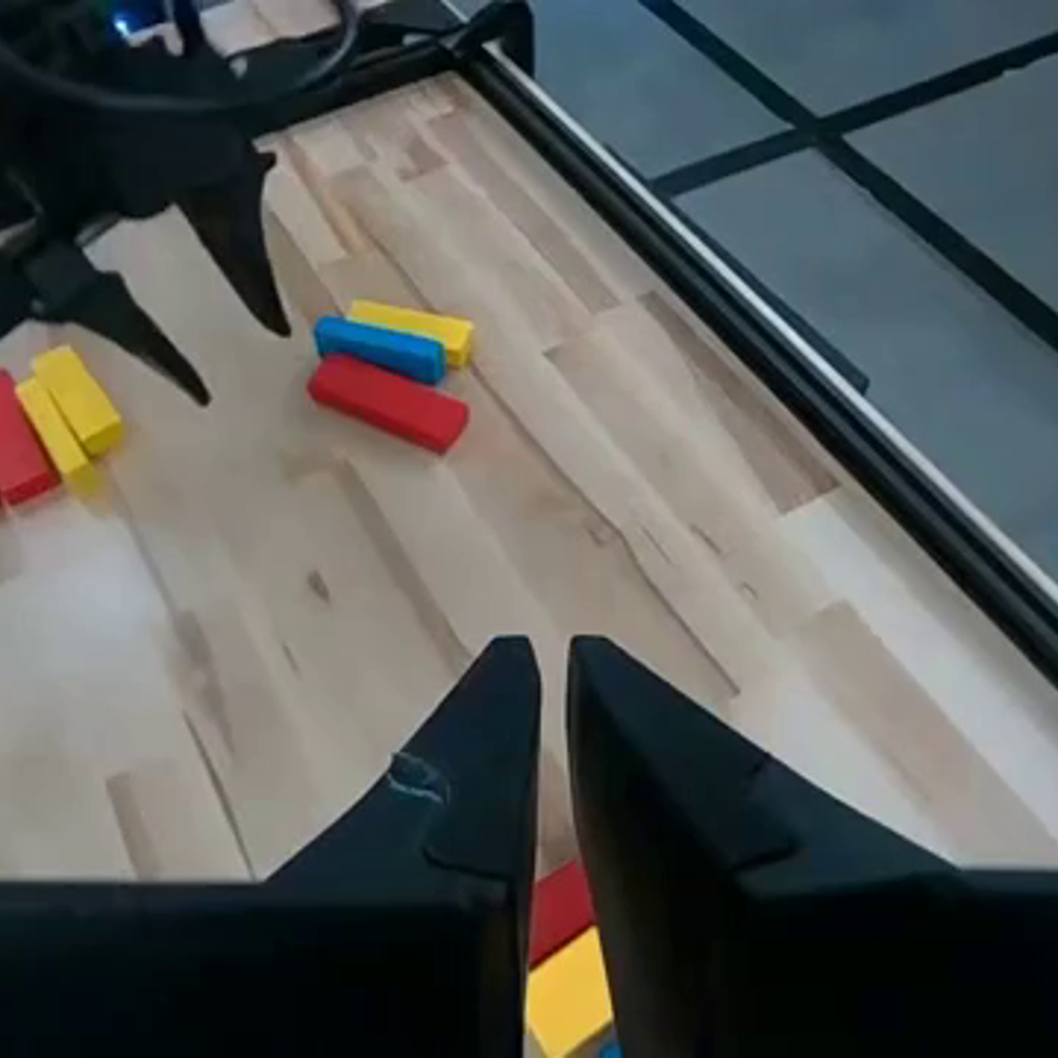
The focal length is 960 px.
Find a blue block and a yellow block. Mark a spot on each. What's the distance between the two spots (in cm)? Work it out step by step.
Blue block: pixel (407, 354), depth: about 54.3 cm
Yellow block: pixel (60, 368), depth: about 55.3 cm
Difference in the image plane: about 20.2 cm
Depth difference = 55.3 - 54.3 = 1.0 cm
Distance = sqrt(difference in the image plane^2 + depth difference^2) = sqrt(20.2^2 + 1.0^2) = 20.2 cm
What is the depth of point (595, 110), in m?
2.106
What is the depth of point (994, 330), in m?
1.706
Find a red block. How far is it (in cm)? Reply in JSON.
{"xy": [354, 386], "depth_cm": 54.1}
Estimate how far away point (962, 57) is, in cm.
216.1
